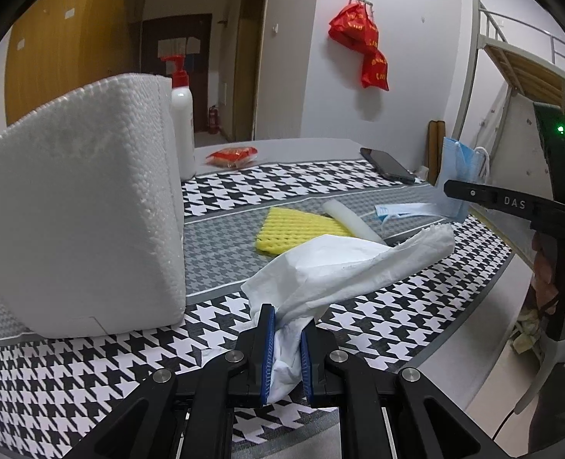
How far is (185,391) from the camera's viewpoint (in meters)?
0.06

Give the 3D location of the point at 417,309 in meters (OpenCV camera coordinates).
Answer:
(0.124, 0.070, 0.182)

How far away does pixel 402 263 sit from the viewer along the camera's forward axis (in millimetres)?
95

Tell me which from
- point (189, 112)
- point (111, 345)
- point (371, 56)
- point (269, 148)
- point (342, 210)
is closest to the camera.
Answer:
point (111, 345)

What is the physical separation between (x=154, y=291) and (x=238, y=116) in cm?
281.3

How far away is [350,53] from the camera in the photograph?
111.9 centimetres

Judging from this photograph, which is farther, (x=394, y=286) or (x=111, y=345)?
(x=394, y=286)

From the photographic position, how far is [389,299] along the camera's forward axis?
0.624ft

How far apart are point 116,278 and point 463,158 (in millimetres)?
304

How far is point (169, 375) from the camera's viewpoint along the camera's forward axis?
0.201 feet

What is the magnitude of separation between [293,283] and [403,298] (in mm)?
140

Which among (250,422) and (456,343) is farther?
(456,343)

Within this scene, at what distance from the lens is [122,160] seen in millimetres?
79

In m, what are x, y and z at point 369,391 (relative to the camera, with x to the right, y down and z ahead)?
(0.026, 0.048, 0.055)

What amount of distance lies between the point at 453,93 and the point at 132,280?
105.00 inches

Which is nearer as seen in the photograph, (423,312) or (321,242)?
(321,242)

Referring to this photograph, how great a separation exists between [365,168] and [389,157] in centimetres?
11.0

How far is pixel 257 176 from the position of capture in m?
0.37

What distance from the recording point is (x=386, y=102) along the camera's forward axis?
1.44 m

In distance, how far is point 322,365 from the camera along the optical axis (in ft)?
0.23

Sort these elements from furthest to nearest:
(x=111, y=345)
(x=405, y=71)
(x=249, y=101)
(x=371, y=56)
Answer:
1. (x=249, y=101)
2. (x=405, y=71)
3. (x=371, y=56)
4. (x=111, y=345)

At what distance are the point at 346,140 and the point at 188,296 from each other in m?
0.60

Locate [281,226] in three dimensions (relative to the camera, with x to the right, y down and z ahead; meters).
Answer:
(-0.001, -0.003, 0.241)
